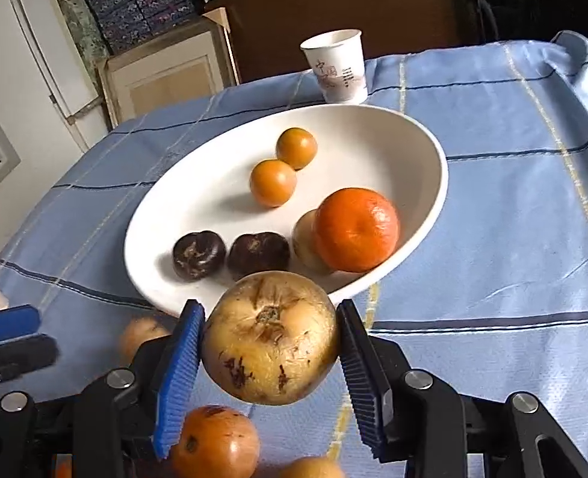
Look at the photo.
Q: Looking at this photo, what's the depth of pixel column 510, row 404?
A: 0.072 metres
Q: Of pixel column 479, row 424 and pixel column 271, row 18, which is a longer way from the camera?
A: pixel column 271, row 18
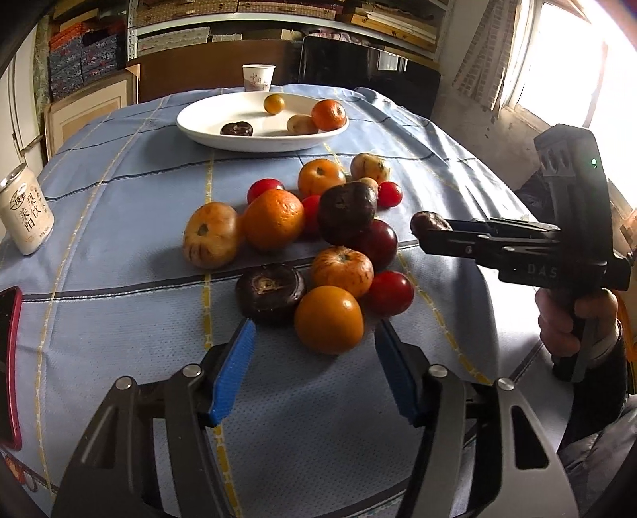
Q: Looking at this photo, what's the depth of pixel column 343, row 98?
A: 0.560 metres
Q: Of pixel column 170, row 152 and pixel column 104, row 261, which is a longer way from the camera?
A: pixel column 170, row 152
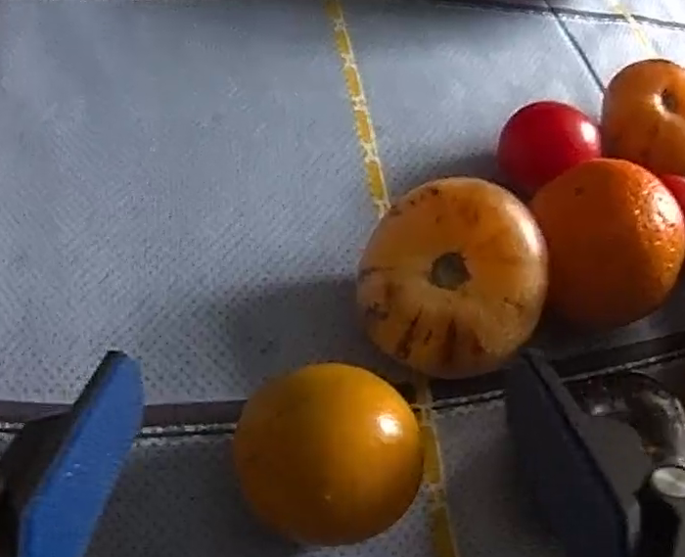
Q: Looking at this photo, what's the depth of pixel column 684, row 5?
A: 0.293 metres
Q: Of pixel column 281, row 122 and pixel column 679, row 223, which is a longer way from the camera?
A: pixel column 281, row 122
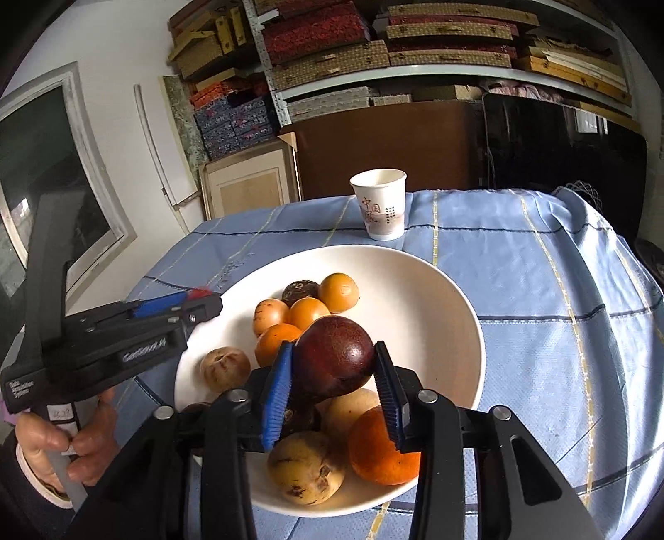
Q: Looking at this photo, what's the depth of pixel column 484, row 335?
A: 0.194 metres
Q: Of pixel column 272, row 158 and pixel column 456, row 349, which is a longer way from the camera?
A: pixel column 272, row 158
